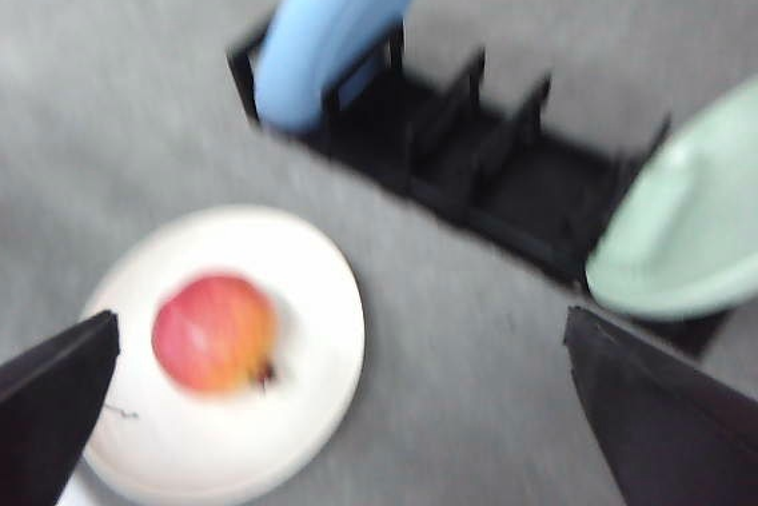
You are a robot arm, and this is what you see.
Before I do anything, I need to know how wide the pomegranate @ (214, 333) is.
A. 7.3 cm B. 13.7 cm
A

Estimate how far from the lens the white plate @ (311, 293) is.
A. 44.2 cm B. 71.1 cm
A

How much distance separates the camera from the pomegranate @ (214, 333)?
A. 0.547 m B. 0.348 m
B

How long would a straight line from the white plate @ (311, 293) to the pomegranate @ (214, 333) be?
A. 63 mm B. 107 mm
B

